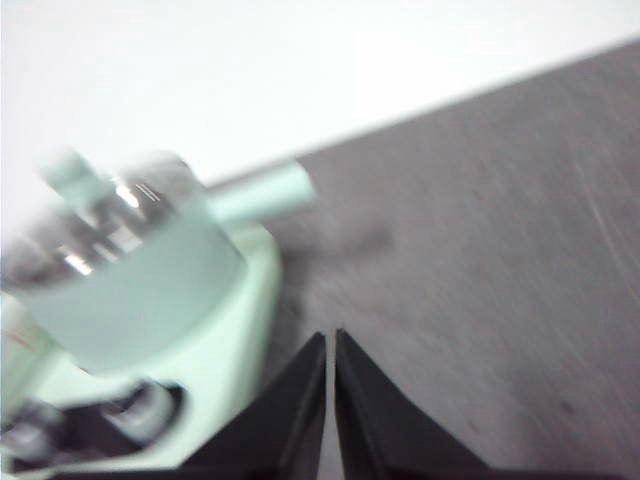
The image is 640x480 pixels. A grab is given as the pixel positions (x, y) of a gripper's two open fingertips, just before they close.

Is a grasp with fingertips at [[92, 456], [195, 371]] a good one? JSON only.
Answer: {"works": true}

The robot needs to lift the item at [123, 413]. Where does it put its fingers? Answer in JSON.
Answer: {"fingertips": [[98, 431], [193, 395]]}

